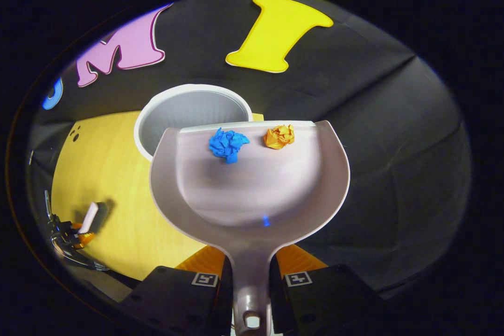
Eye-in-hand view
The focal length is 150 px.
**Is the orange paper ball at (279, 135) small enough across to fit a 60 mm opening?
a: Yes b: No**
a

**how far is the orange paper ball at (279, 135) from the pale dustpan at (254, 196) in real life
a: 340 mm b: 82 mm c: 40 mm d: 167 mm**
b

